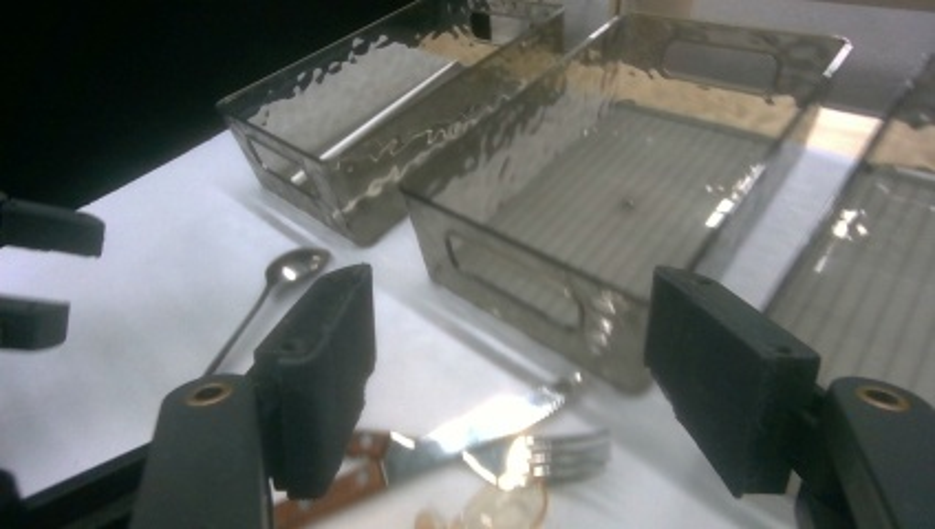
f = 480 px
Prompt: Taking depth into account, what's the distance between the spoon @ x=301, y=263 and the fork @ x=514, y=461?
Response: approx. 0.197 meters

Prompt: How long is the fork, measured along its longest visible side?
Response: approx. 0.064 meters

